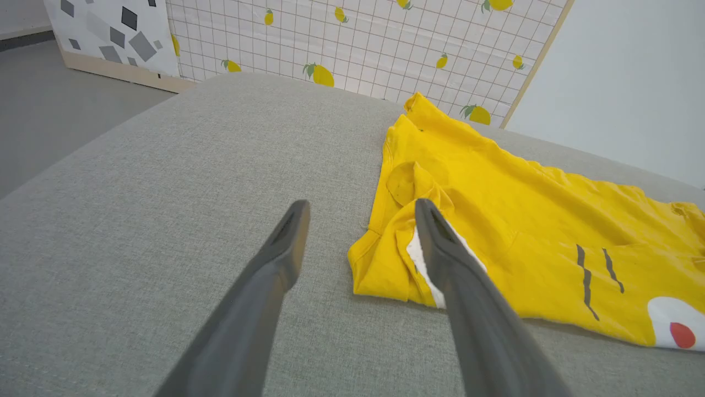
true distance the spot at pixel <373, 363> to the spot at pixel <608, 296>	21.1 centimetres
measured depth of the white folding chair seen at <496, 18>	no white folding chair in this image
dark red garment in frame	false
the spot at pixel <114, 118>–the garment seen at <524, 209> distance	124.3 centimetres
measured distance the spot at pixel <160, 208> to the spot at pixel <276, 259>	19.6 centimetres
